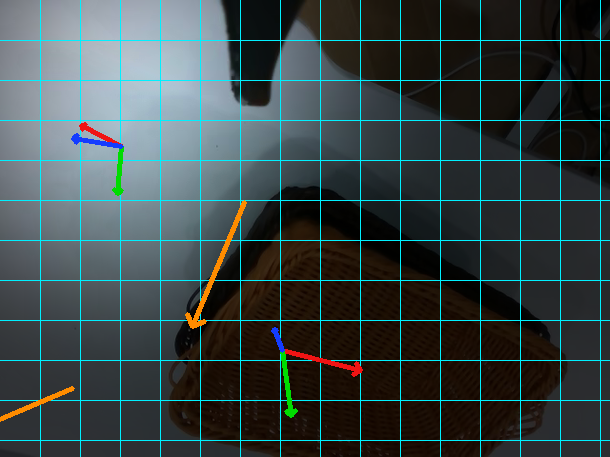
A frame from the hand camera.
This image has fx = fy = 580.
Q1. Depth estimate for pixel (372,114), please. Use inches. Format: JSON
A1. {"result_in": 19.2}

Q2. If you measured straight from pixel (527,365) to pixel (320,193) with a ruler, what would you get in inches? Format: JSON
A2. {"result_in": 10.0}

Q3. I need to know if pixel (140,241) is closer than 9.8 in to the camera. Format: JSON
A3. {"result": false}

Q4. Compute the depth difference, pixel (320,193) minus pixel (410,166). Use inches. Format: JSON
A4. {"result_in": -3.0}

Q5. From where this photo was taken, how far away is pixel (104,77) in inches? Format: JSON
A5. {"result_in": 18.2}

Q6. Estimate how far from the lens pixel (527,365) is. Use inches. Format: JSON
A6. {"result_in": 20.6}

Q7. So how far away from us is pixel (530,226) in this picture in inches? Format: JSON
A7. {"result_in": 22.0}

